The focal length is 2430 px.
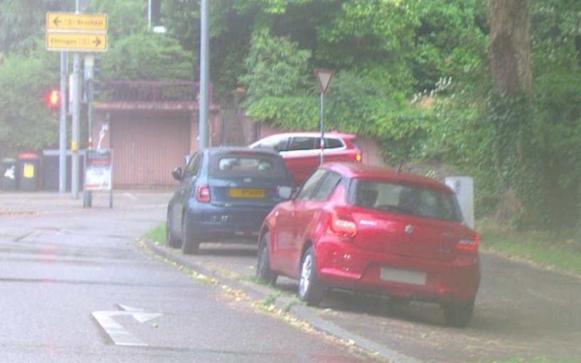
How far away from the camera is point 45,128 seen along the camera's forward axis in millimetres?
70273

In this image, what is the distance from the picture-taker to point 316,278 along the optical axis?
2432 centimetres

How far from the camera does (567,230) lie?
1559 inches

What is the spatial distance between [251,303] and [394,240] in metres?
1.83

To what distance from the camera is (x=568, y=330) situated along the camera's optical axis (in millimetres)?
25061

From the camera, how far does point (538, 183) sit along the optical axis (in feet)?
130

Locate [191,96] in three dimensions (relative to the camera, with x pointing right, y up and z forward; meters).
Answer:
(-2.95, 2.51, 72.45)

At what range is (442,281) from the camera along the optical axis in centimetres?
2388

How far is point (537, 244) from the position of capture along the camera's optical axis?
38.5m

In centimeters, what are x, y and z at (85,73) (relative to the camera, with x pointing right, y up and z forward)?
(-574, 300, 6802)

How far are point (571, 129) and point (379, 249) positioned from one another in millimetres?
16961

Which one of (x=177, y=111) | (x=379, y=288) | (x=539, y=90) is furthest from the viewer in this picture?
(x=177, y=111)

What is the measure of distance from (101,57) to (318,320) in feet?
156

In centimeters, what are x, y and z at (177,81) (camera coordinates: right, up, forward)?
(-336, 298, 7238)

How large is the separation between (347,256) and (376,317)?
0.76 meters

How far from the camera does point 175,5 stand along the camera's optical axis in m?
78.6

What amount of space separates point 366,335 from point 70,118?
5001cm

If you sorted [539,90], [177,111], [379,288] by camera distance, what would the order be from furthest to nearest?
[177,111], [539,90], [379,288]

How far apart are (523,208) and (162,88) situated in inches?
1321

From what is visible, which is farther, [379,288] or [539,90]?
[539,90]

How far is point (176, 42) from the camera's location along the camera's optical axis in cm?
7244

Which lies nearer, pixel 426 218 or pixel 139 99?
pixel 426 218
